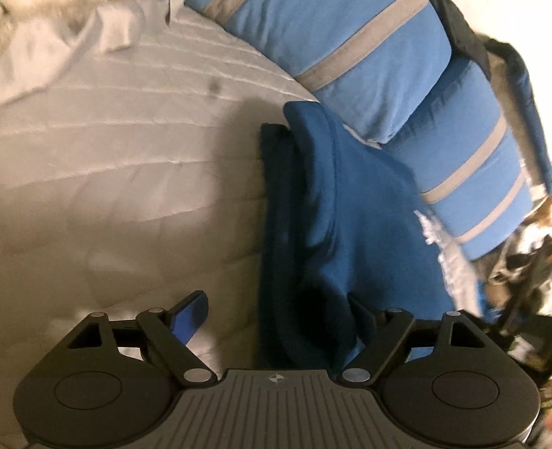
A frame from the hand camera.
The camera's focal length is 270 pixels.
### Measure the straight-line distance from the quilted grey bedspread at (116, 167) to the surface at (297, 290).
I get 5.5 inches.

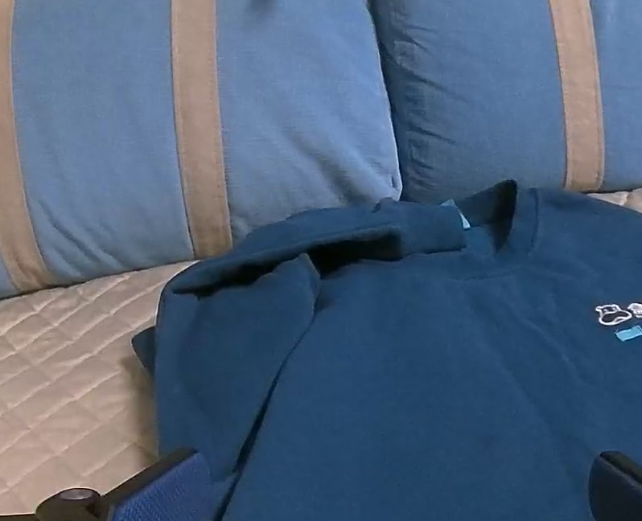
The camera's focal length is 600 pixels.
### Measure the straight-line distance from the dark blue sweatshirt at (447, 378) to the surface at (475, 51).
I get 13.2 inches.

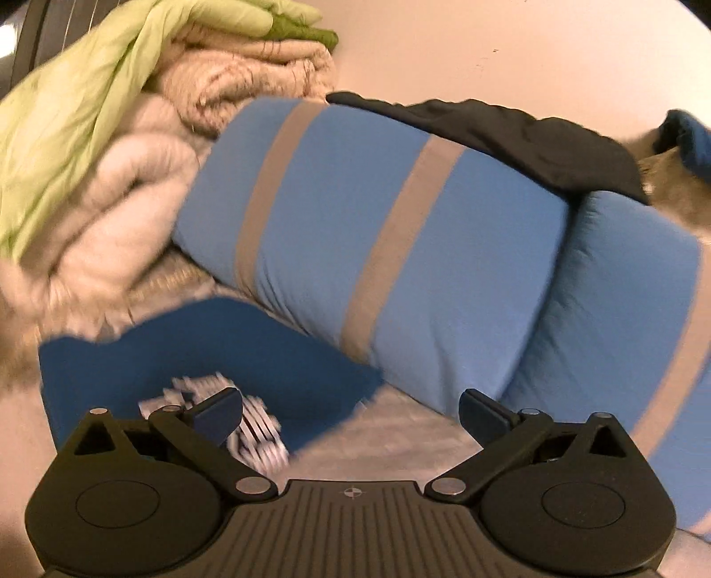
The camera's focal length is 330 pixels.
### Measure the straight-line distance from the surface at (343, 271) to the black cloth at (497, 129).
I get 10.4 inches.

